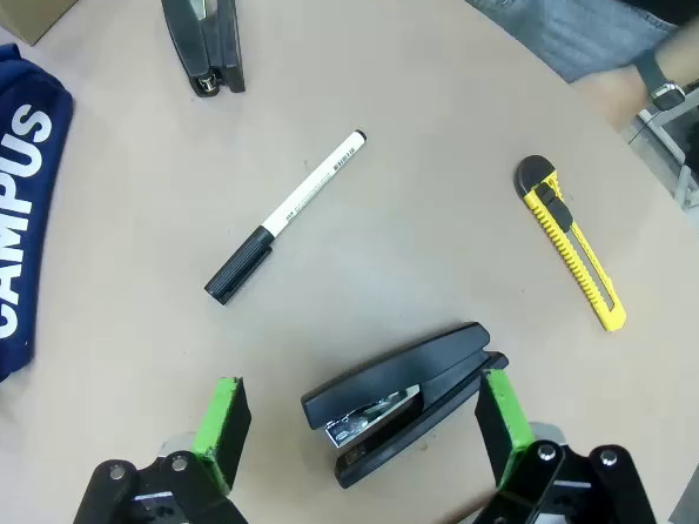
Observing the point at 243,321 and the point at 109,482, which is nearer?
the point at 109,482

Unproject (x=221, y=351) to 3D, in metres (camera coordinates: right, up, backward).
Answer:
(-0.076, -0.053, -0.241)

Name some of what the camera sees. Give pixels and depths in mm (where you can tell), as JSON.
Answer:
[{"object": "watch", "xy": [657, 89]}, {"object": "yellow utility knife", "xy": [571, 243], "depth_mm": 284}, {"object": "black cap", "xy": [241, 264], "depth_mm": 238}]

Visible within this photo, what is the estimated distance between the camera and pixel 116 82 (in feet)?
0.832

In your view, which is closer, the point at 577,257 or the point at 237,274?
the point at 237,274

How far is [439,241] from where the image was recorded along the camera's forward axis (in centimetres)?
27.0

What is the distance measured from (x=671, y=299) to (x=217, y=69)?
1.324 feet

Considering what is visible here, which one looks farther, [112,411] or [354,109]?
[354,109]

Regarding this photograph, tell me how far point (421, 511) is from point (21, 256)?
307 millimetres

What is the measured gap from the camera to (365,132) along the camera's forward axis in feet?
0.898

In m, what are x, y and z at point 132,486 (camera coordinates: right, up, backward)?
(-0.052, -0.054, -0.083)

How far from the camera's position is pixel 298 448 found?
239 millimetres

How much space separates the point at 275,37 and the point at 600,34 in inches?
11.81

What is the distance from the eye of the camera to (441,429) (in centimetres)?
25.3

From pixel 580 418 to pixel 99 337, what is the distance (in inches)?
13.35

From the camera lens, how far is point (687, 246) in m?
0.309

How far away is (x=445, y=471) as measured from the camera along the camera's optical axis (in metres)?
0.249

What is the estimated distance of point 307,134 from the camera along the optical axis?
0.877 feet
